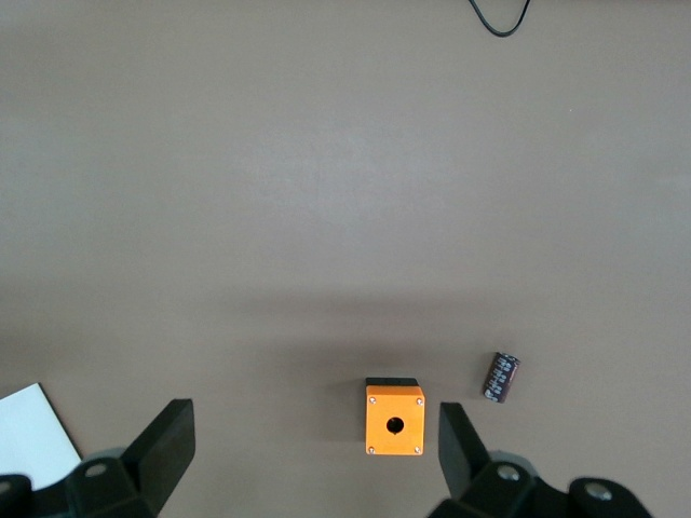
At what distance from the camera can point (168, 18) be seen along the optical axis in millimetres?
539

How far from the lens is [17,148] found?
0.555 metres

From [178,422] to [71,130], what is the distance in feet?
1.871

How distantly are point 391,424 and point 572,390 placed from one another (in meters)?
0.266

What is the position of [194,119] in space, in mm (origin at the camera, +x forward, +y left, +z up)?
(550, 203, 187)

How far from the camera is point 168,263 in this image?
0.568m

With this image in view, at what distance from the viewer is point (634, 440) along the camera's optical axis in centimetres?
58.9

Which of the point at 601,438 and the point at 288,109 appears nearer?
the point at 288,109

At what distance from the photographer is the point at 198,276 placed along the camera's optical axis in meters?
0.570

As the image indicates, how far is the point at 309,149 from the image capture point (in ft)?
1.817

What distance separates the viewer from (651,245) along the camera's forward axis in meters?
0.564

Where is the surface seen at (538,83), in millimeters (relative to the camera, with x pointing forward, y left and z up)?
(545, -250, 233)

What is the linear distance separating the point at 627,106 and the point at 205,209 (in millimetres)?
578

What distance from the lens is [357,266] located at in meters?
0.568

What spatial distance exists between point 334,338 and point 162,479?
0.457 meters

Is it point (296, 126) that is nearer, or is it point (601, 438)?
point (296, 126)
